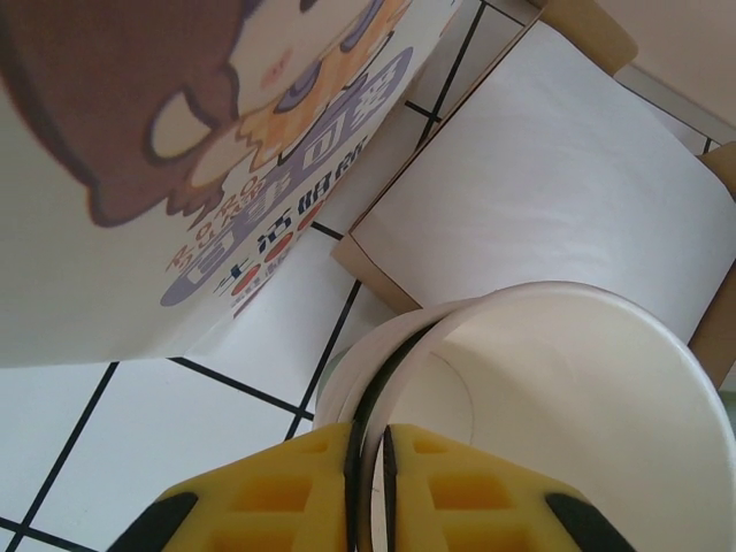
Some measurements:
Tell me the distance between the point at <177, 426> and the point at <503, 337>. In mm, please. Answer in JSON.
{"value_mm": 186}

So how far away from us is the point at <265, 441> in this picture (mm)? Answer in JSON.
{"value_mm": 246}

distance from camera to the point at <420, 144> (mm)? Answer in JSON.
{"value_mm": 289}

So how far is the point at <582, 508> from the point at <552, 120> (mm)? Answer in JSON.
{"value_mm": 264}

